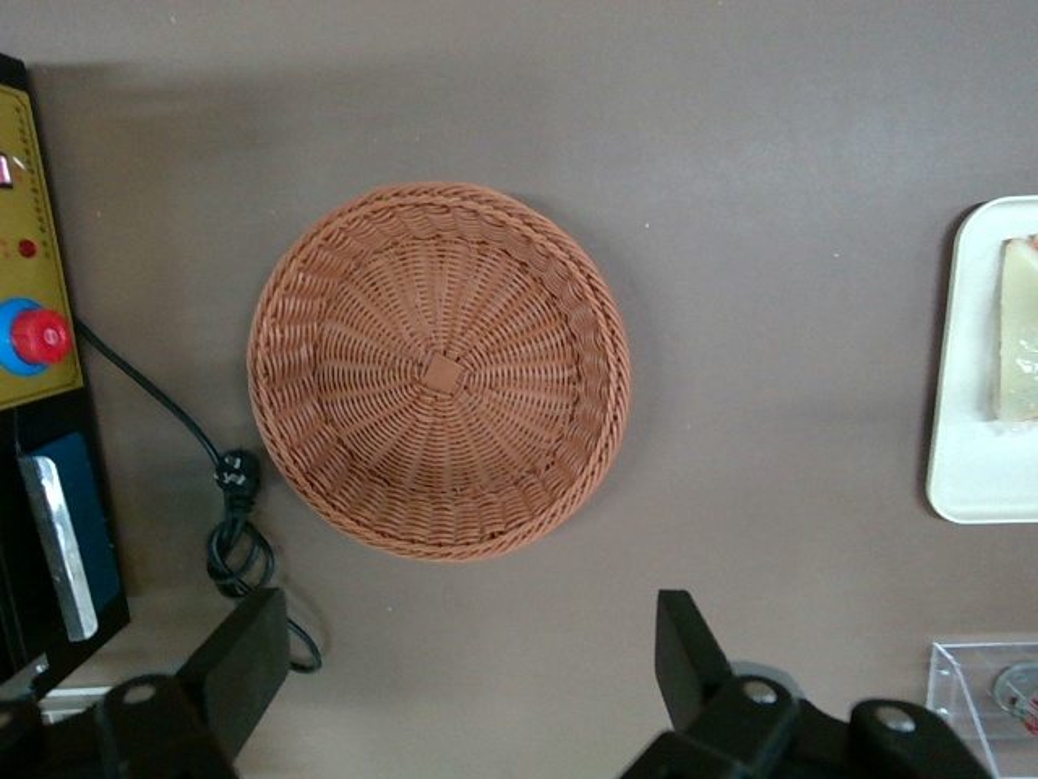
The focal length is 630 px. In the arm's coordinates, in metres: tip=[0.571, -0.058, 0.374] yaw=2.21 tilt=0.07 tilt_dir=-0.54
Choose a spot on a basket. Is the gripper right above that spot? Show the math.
Basket: at (438, 370)
Going straight down, the gripper lands at: (533, 378)
Offset right in the picture ≈ -0.077 m
Offset up in the picture ≈ 0.007 m
Picture right, in the arm's axes = (cos(yaw), sin(yaw)) = (cos(2.21), sin(2.21)) = (-0.597, 0.803)
Picture up, in the arm's axes = (-sin(yaw), cos(yaw)) = (-0.803, -0.597)
Move = offset right * picture right + offset up * picture up = -0.077 * (-0.597, 0.803) + 0.007 * (-0.803, -0.597) = (0.040, -0.066) m
Target = tip + move = (0.571, -0.058) + (0.040, -0.066) = (0.611, -0.124) m
Distance to move = sqrt(0.040^2 + (-0.066)^2) = 0.077 m
Lined up (within 0.02 m)? 0.077 >= 0.02, so no
